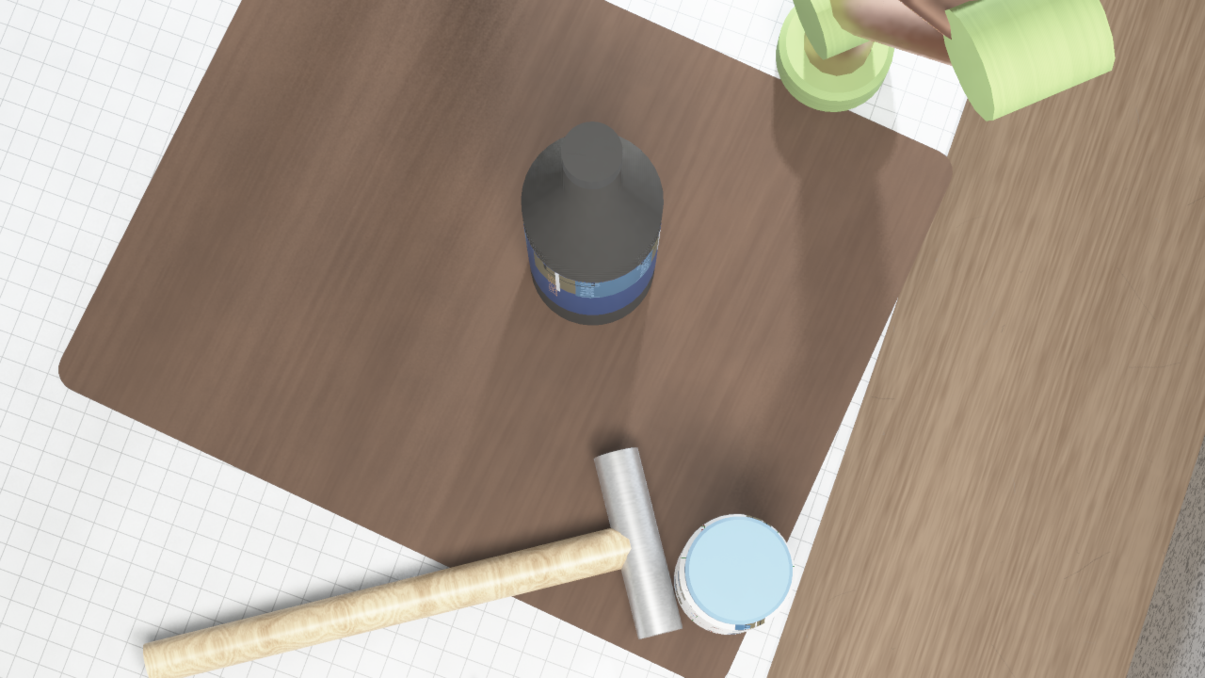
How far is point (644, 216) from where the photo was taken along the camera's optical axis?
49.31 inches

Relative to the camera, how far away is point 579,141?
3.805 ft

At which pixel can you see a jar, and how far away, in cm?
(734, 574), 131.2 cm

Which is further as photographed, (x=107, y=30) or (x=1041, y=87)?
(x=107, y=30)

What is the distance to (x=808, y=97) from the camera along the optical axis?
144.9 centimetres

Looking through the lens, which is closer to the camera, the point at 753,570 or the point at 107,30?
the point at 753,570

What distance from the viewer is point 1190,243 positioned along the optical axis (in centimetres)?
207.3

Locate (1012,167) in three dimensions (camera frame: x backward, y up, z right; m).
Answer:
(-2.082, 0.150, 0.357)

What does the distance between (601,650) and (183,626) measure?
249mm

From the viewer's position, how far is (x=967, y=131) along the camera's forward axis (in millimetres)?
2087

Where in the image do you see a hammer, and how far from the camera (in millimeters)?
(457, 588), 1402 millimeters

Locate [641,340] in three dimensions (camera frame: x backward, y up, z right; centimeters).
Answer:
(-145.0, -0.1, 2.4)

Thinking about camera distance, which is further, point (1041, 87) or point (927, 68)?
point (927, 68)

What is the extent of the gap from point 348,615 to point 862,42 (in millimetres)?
444

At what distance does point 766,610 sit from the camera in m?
1.309

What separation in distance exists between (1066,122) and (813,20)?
0.808m

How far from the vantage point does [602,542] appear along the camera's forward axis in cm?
140.7

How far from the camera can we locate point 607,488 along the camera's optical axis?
1414 millimetres

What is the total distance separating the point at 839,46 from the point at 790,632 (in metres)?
0.801
